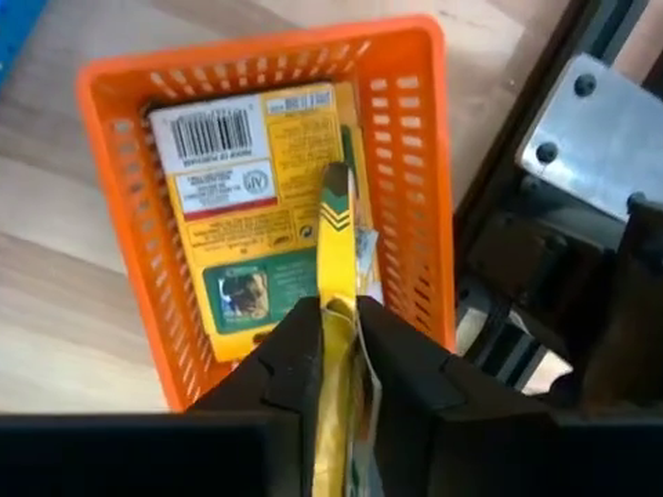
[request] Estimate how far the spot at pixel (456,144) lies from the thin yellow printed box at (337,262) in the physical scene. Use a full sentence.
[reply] The vector from the thin yellow printed box at (337,262) to the spot at pixel (456,144) has a length of 13.5 centimetres.
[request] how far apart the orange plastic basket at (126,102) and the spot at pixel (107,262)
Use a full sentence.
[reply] The 3D distance between the orange plastic basket at (126,102) and the spot at pixel (107,262) comes to 8.3 centimetres.
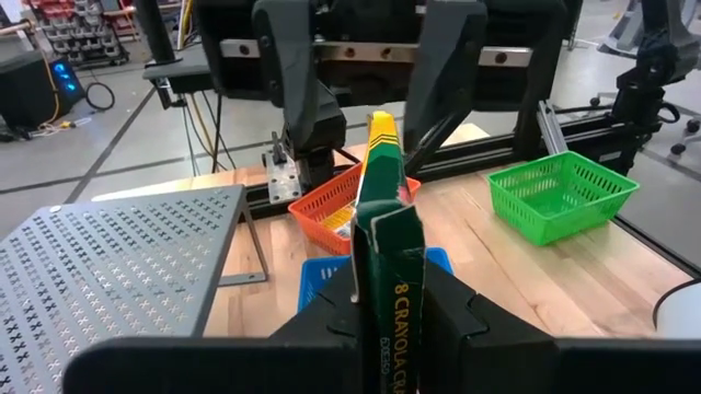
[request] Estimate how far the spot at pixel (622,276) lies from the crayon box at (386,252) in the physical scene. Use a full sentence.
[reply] The vector from the crayon box at (386,252) to the spot at pixel (622,276) has a length of 45.7 centimetres.
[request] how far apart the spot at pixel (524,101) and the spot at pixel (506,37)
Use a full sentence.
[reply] The 3D distance between the spot at pixel (524,101) and the spot at pixel (506,37) comes to 3.7 centimetres.
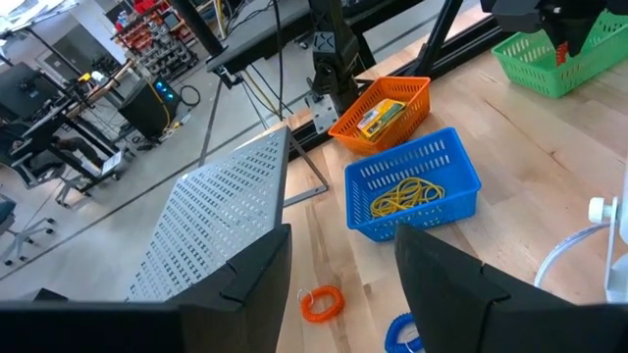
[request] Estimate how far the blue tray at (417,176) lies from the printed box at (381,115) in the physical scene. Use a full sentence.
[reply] The vector from the printed box at (381,115) to the blue tray at (417,176) has a length of 12.3 centimetres.
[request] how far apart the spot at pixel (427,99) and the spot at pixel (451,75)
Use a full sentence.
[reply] The 3D distance between the spot at pixel (427,99) and the spot at pixel (451,75) comes to 10.2 centimetres.
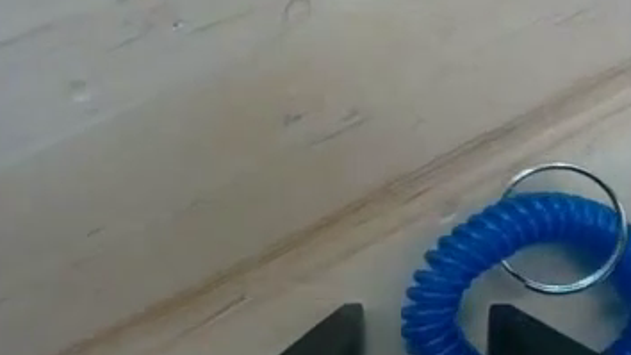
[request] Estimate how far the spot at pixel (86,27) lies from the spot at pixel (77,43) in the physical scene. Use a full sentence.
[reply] The vector from the spot at pixel (77,43) to the spot at pixel (86,27) has a length of 0.3 centimetres.
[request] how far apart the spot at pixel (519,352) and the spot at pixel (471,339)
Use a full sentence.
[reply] The 3D distance between the spot at pixel (519,352) and the spot at pixel (471,339) comes to 2.0 centimetres.
